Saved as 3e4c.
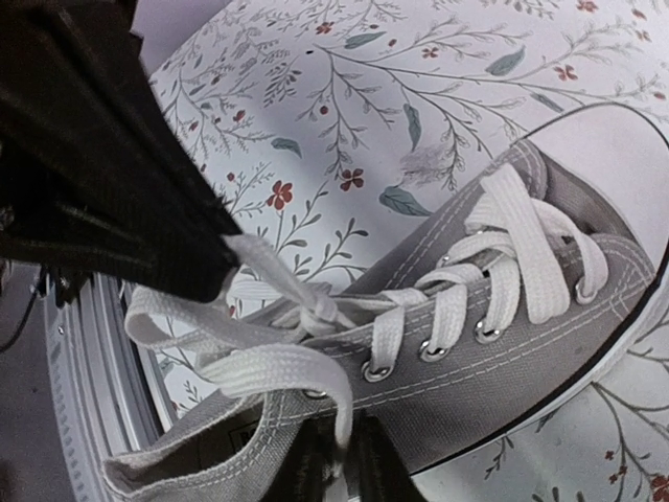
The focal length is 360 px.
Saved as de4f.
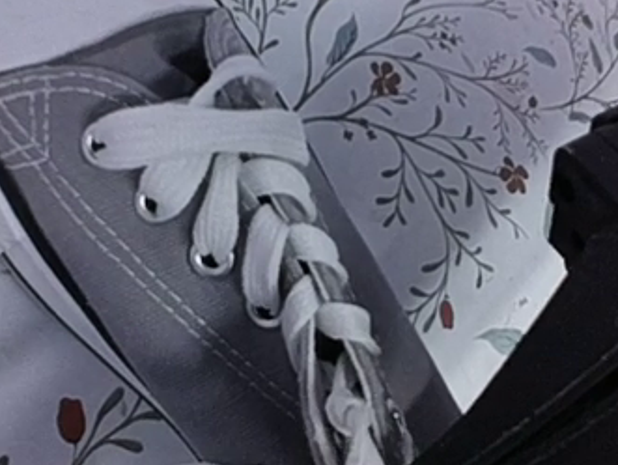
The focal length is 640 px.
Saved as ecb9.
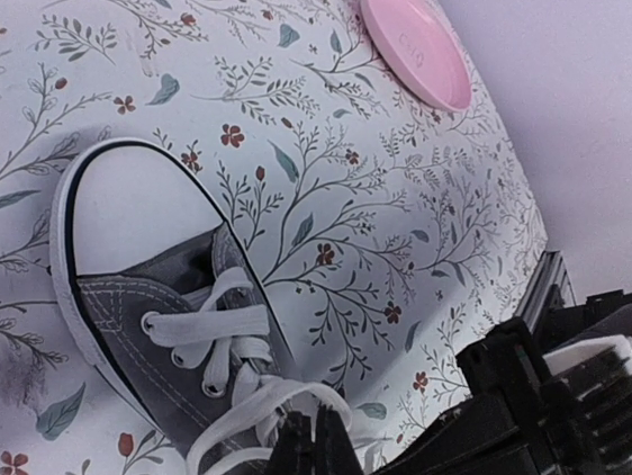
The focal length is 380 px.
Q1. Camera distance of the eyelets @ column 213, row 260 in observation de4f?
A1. 130 millimeters

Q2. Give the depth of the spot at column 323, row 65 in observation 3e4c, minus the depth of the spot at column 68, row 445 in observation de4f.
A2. 93 millimeters

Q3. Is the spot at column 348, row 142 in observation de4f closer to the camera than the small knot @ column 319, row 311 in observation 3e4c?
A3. no

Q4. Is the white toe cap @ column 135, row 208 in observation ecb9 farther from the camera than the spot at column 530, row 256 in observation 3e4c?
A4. yes

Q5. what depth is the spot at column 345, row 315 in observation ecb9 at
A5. 247 millimeters

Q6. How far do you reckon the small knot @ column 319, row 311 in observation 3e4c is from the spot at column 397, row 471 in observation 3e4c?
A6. 40 millimeters

